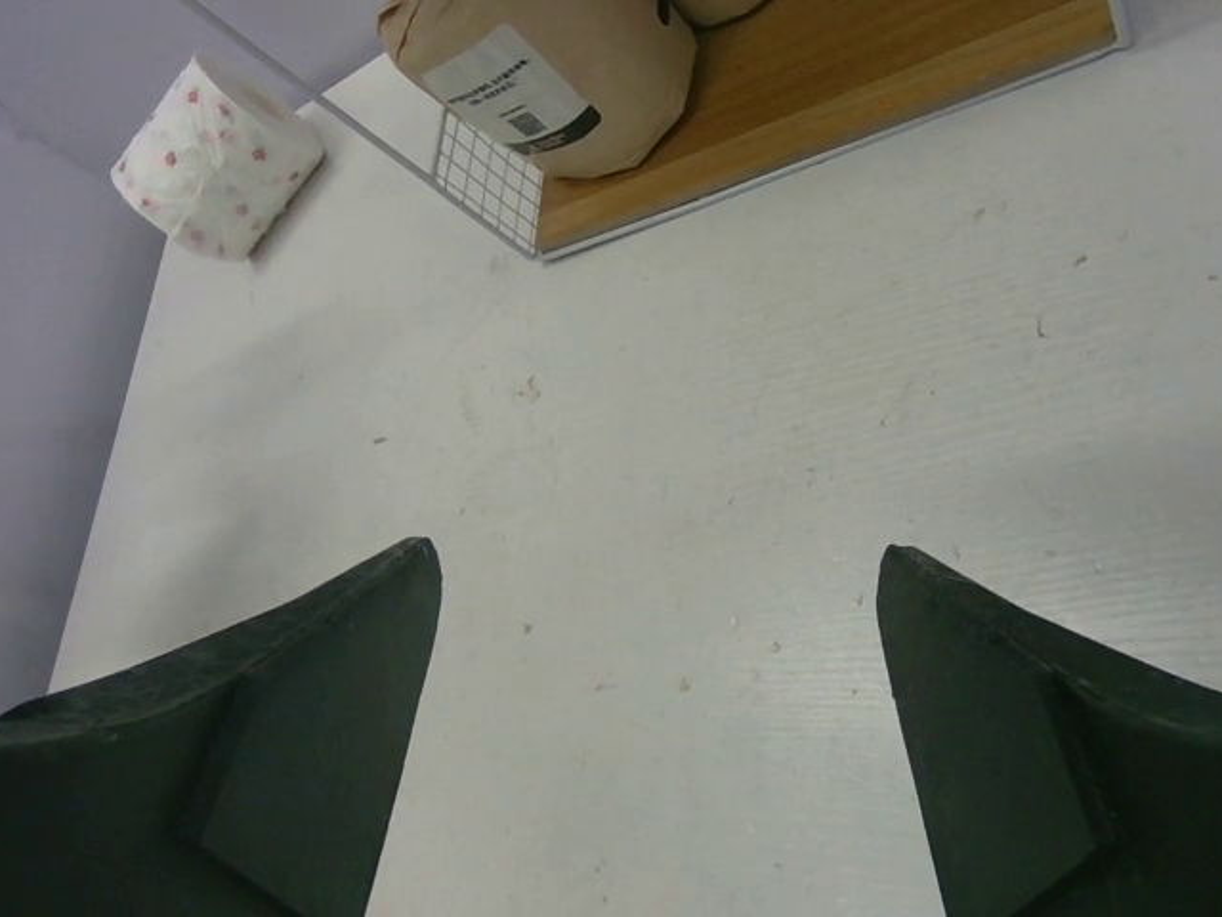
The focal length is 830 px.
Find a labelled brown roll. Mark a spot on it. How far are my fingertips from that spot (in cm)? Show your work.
Where the fingertips would meet: pixel (656, 559), depth ≈ 14.9 cm
Labelled brown roll: pixel (539, 67), depth ≈ 36.7 cm
Ahead = object depth − fingertip depth = 36.7 − 14.9 = 21.8 cm
Right of the fingertips ≈ -5.7 cm
Down from the fingertips ≈ -19.1 cm
Distance = √(ahead² + right² + down²) = √(21.8² + (-5.7)² + (-19.1)²) = 29.5 cm
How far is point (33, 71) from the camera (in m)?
0.702
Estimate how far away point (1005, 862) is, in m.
0.094
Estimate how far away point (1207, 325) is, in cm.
26.7
